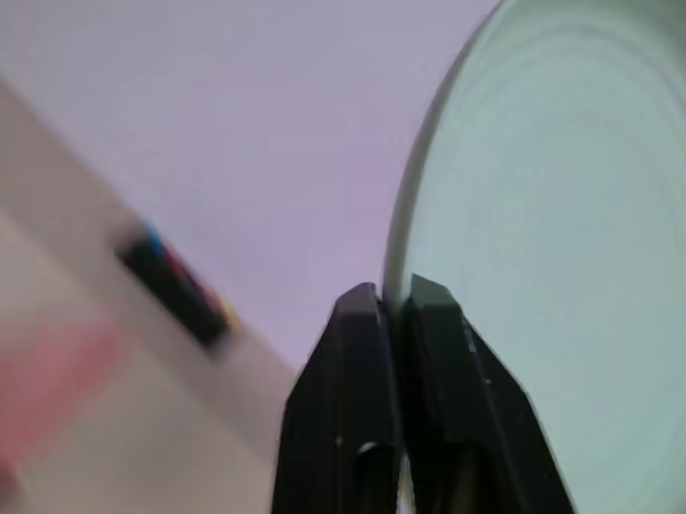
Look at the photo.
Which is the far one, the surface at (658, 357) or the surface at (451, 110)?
The surface at (658, 357)
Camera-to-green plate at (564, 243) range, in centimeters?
Roughly 14.4 centimetres
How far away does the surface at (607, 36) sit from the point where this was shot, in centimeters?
Roughly 13.7 centimetres
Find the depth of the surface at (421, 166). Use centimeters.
Roughly 8.4 centimetres
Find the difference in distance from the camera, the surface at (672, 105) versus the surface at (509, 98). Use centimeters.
Roughly 2.8 centimetres
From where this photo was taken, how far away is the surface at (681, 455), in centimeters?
Roughly 15.7 centimetres
